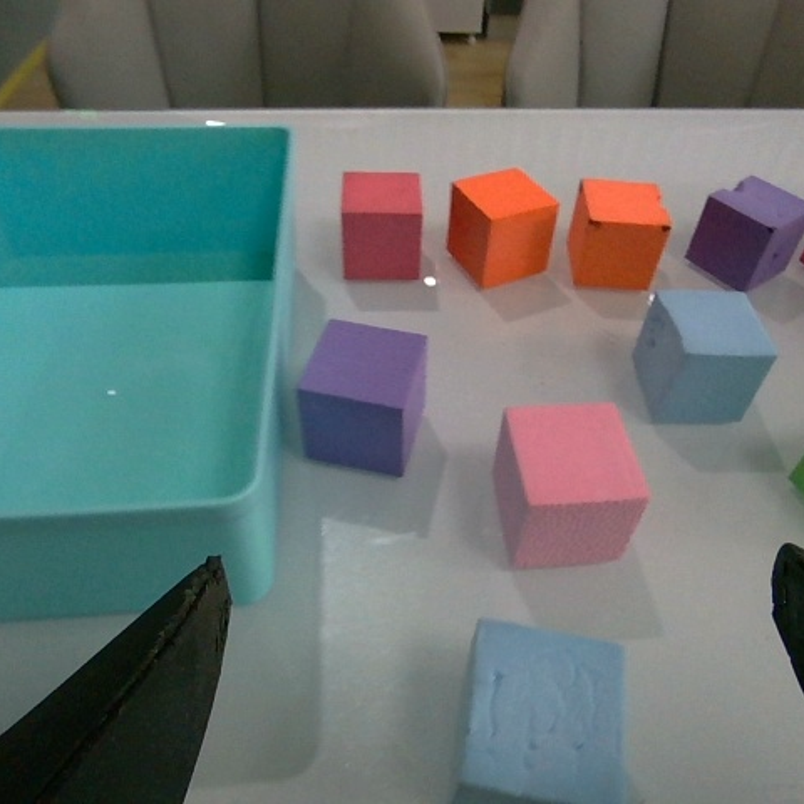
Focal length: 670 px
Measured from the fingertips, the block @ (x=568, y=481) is 222 mm away.
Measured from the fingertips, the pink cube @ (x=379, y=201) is 419 mm away.
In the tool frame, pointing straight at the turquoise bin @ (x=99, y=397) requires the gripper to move down.
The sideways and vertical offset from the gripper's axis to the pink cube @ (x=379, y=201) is 39 mm to the left and 40 mm down.
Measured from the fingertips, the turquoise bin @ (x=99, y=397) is 387 mm away.
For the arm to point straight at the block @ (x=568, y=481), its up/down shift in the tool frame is 117 mm down.
